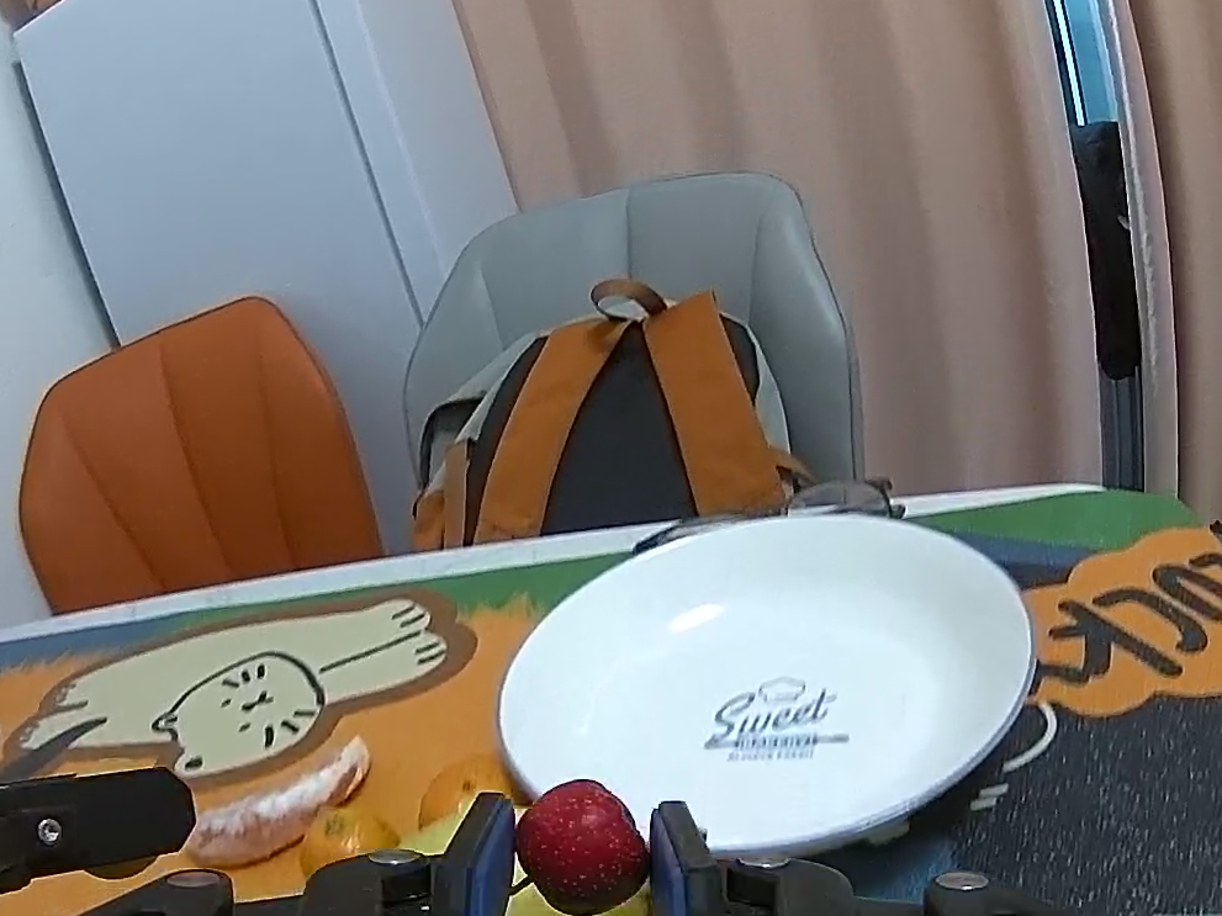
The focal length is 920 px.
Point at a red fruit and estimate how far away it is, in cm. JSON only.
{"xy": [583, 848], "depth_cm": 11.9}
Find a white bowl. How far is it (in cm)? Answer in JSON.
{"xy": [802, 676], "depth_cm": 37.2}
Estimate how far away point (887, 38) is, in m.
1.190
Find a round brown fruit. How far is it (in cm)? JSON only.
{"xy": [343, 831], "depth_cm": 32.2}
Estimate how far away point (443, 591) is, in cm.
54.5
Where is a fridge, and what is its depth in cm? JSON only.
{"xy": [260, 102], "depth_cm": 100.4}
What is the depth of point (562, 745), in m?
0.346
